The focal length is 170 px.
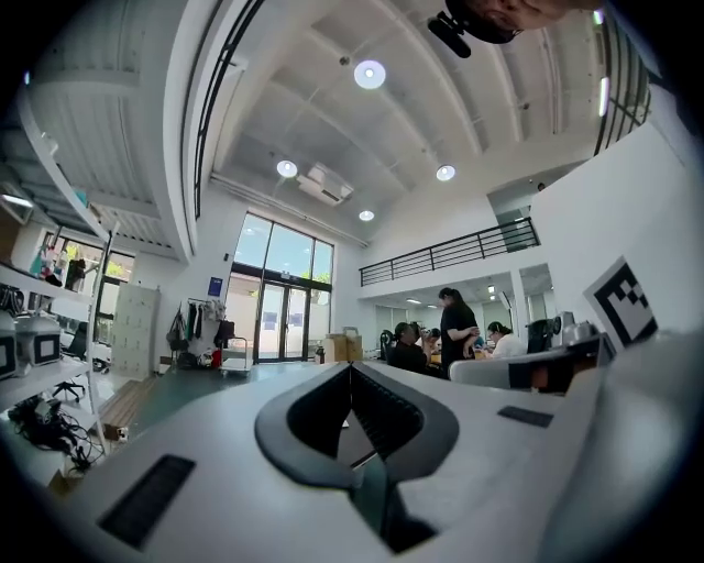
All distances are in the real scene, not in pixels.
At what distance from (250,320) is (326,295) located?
278.6cm

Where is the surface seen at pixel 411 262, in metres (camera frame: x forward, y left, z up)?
(5.429, -2.108, 0.626)

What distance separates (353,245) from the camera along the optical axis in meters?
7.204

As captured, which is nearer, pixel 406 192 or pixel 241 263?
pixel 241 263

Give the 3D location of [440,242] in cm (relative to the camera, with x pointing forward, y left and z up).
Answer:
(481.0, -286.7, 121.1)

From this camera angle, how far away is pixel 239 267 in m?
4.064

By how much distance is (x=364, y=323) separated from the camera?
674.8cm

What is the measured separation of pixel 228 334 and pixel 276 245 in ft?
10.018

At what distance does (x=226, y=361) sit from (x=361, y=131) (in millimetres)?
6734

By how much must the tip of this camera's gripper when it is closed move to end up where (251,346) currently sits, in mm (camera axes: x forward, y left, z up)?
(3807, 2656, -1735)

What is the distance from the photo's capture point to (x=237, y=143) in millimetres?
3186

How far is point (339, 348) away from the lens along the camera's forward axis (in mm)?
4749

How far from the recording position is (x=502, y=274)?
11.132 feet

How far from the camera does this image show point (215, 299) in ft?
10.807

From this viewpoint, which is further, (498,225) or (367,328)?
(367,328)

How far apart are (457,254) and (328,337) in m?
4.556

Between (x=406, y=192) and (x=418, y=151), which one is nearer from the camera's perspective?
(x=418, y=151)

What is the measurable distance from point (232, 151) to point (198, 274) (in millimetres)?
3508

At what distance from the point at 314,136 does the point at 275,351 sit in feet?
20.161

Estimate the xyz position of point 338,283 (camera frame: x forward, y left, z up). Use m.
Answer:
(6.212, 0.439, -0.096)

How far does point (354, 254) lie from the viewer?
7.118 metres

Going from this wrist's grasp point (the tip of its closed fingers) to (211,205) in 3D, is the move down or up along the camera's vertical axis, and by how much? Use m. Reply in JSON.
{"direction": "up", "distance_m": 2.087}

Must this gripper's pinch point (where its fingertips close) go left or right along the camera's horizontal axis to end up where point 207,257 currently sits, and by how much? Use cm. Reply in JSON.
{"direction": "left", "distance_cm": 348.7}

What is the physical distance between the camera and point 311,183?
4.415 metres

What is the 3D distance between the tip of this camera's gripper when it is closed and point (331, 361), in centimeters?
503.3
